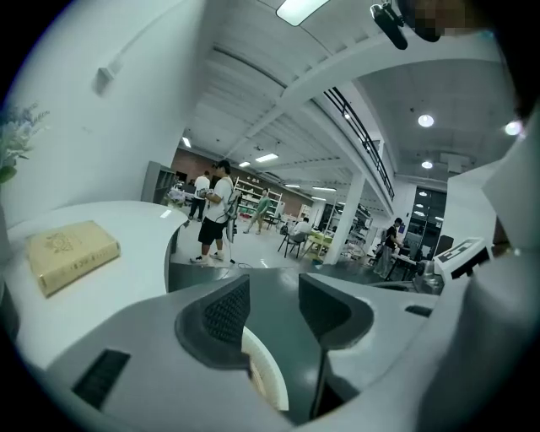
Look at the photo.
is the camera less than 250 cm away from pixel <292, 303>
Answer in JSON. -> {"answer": true}
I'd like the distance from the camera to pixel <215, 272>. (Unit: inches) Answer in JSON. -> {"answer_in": 53.0}
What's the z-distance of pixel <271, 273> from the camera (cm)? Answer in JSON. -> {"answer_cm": 178.6}
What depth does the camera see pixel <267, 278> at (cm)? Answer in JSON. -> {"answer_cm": 164.8}
